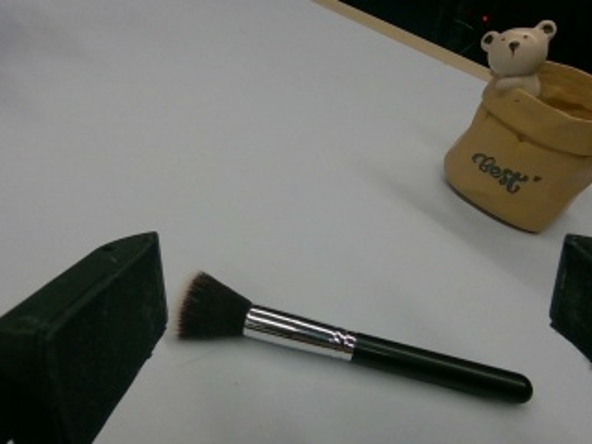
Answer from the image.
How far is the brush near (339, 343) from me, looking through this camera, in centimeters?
16.2 cm
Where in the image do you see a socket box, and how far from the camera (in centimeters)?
socket box not visible
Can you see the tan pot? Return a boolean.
true
